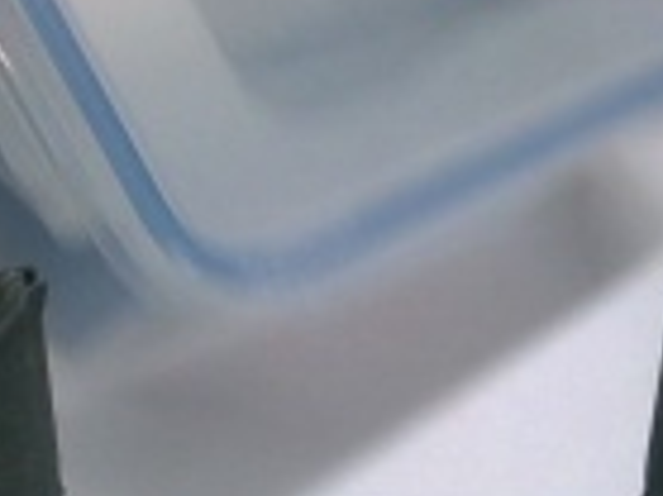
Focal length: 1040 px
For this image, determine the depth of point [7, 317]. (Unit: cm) 9.4 cm or so.
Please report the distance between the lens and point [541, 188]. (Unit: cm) Estimated at 29.2 cm.
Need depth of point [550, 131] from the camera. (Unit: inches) It's roughly 7.7 in from the lens.
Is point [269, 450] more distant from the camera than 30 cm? no
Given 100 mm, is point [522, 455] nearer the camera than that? no
